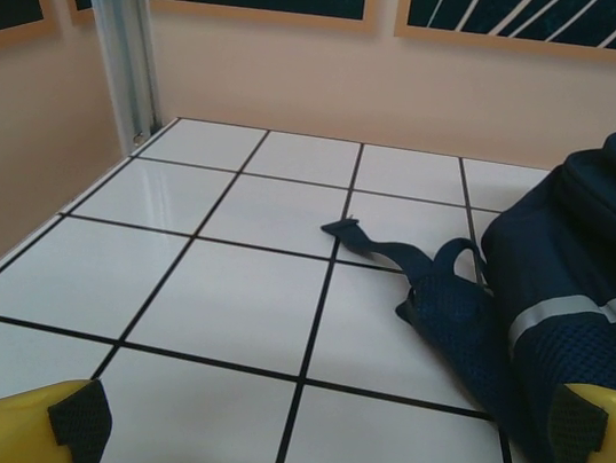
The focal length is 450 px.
From the look of it, the short strap near (399, 256) is 11.2 in from the camera.
Checking pixel (8, 455) against pixel (79, 75), the one with less depth is pixel (8, 455).
The camera is separated from the metal post near (124, 49) by 18.2 in.
Of pixel (151, 41) and pixel (460, 216), the shallower in depth is pixel (460, 216).
The camera depth at pixel (97, 366) is 9.0 in.
